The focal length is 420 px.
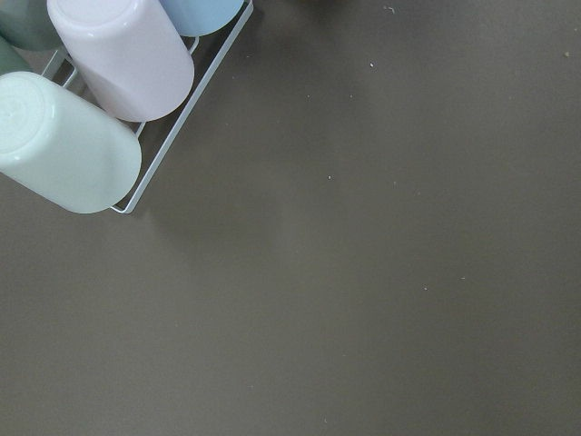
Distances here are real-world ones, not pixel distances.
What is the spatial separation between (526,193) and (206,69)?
31.3 centimetres

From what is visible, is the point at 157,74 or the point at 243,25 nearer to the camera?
the point at 157,74

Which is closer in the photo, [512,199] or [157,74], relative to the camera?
[157,74]

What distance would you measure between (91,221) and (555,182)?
1.395ft

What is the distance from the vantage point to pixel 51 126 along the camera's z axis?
0.755ft

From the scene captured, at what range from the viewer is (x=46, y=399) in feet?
1.27

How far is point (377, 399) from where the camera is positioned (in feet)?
1.26

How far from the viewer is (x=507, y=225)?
0.38 meters

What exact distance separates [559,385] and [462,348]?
9.5cm

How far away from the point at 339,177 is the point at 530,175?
17.4 cm

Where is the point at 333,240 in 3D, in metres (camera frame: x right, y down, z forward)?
(0.039, 0.018, 0.385)

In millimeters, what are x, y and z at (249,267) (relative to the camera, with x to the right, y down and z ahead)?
(-38, 43, 386)

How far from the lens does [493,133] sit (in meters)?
0.39

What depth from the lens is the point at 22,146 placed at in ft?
0.74

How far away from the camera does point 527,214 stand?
38.4cm

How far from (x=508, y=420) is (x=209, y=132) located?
379mm

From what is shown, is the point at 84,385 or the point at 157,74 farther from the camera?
the point at 84,385

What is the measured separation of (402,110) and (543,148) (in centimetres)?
13.3

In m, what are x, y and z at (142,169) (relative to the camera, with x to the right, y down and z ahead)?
(-0.135, -0.047, 0.385)

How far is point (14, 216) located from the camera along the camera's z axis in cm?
38.8

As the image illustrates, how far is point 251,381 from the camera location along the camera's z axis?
0.39 meters
